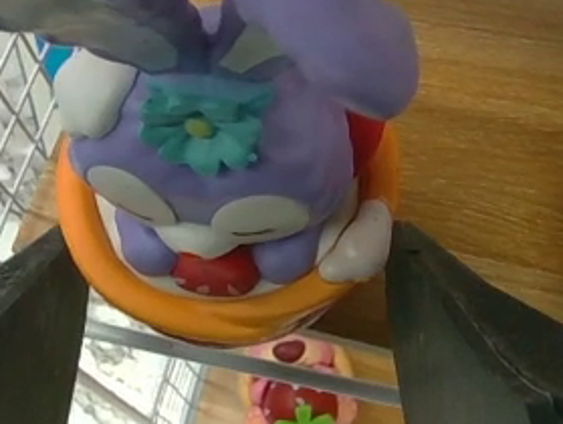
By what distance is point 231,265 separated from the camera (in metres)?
0.12

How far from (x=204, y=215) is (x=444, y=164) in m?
0.07

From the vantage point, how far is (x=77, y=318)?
0.452 ft

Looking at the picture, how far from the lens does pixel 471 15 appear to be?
0.18 m

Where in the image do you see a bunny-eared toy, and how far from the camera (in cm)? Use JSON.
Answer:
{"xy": [212, 150], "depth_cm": 10.8}

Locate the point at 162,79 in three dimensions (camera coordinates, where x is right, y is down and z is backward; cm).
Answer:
(-1.6, -1.8, -10.6)

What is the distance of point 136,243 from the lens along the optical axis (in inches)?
4.79

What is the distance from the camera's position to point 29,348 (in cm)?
11.0

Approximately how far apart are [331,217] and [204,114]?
29 mm

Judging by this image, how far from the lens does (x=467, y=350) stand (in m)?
0.09

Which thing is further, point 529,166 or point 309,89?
point 529,166

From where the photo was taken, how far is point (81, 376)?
402 mm

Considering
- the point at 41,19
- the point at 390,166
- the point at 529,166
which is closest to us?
the point at 41,19

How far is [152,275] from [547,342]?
61 millimetres

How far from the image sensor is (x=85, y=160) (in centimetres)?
11.1

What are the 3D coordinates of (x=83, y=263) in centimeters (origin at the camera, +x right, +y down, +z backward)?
(-3.2, 0.8, -12.8)

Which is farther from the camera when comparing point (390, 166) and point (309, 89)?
point (390, 166)

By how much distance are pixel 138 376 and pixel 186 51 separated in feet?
1.07
